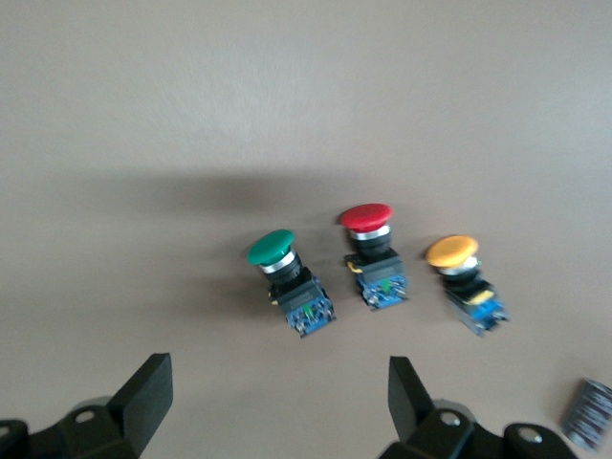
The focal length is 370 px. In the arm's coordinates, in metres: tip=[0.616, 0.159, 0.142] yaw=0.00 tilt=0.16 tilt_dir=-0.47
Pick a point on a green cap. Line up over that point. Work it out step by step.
Green cap: pixel (269, 251)
Where the gripper would land: (270, 282)
Error right in the image: about 0.000 m
Error up in the image: about 0.025 m
Image right, in the arm's axes = (cos(yaw), sin(yaw)) = (cos(0.00), sin(0.00)) = (1.000, 0.000)
Image up, in the arm's axes = (-sin(yaw), cos(yaw)) = (0.000, 1.000)
Move = error right * image right + error up * image up = 0.000 * (1.000, 0.000) + 0.025 * (0.000, 1.000) = (0.000, 0.025) m
Target = tip + move = (0.616, 0.159) + (0.000, 0.025) = (0.616, 0.184) m
Length of the move = sqrt(0.000^2 + 0.025^2) = 0.025 m
Lined up already (within 0.02 m)? 0.025 >= 0.02, so no
